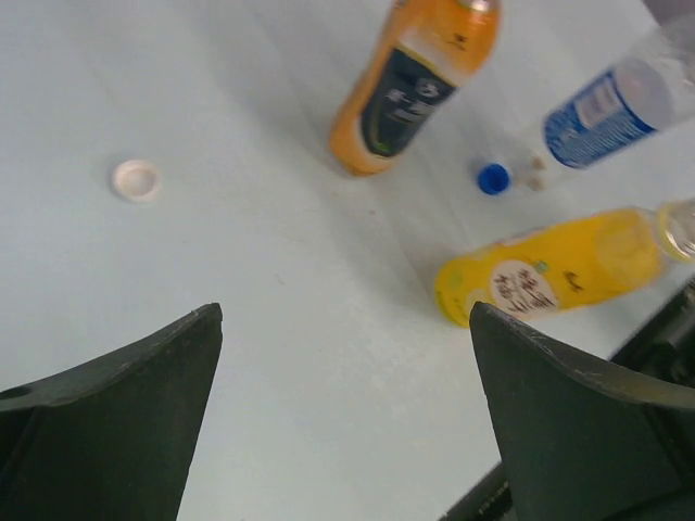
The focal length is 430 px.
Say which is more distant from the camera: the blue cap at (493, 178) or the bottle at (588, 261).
blue cap

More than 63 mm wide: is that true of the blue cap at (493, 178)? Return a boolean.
false

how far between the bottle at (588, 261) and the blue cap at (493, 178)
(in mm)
212

